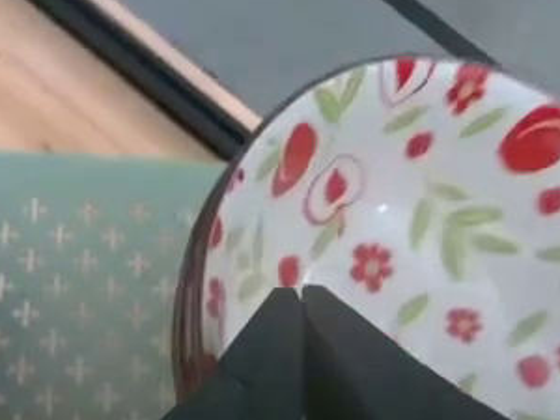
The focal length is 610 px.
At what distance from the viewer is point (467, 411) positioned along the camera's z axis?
6.5 cm

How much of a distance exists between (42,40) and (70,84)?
0.037 m

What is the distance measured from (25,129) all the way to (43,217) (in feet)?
0.623

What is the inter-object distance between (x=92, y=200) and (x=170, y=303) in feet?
0.138

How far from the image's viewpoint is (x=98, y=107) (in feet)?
1.215

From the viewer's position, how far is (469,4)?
172.6 centimetres

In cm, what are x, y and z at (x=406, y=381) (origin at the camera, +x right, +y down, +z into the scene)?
(1.4, 2.0, 7.1)

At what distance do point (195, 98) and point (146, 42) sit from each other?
5.2 centimetres

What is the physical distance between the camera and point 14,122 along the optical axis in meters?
0.353

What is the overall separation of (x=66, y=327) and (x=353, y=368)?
0.420 ft

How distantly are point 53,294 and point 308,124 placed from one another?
0.316 feet

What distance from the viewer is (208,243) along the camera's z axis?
0.128 m

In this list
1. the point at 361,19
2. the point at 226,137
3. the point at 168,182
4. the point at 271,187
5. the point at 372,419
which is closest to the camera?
the point at 372,419

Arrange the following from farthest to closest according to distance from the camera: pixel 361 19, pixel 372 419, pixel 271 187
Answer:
pixel 361 19
pixel 271 187
pixel 372 419

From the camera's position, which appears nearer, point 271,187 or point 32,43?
point 271,187

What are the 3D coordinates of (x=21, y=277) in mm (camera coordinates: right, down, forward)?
(-79, 20, 180)

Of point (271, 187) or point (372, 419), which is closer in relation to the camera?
point (372, 419)

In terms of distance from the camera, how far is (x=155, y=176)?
7.94 inches

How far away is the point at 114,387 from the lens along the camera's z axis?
17.6 centimetres

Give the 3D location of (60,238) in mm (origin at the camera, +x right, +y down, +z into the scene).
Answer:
(-69, 9, 187)

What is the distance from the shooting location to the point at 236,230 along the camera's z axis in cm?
13.5

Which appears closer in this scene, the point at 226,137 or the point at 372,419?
the point at 372,419

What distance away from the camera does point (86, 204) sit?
7.59 inches
